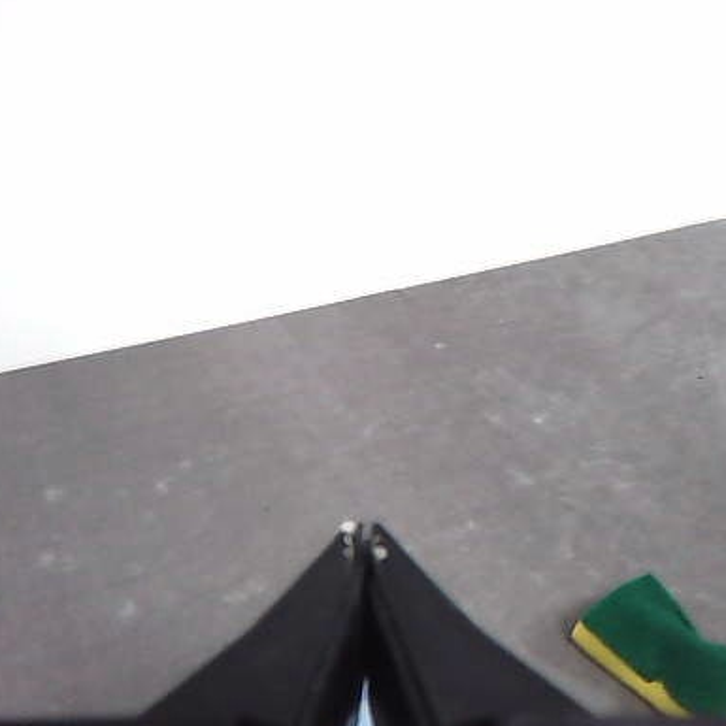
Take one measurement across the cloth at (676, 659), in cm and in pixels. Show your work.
True span ≈ 5.3 cm
Opposite edges: (646, 702), (697, 630)
Span in the image = √((697 - 646)² + (702 - 630)²) = 88 px
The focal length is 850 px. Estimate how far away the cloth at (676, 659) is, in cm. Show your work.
Depth = focal length × true span / span in the image = 850 × 5.3 / 88 = 51.2 cm
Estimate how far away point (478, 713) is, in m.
0.077
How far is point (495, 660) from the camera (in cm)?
8.8
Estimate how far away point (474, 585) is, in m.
0.594
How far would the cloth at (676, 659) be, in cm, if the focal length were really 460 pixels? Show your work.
Depth = focal length × true span / span in the image = 460 × 5.3 / 88 = 27.7 cm
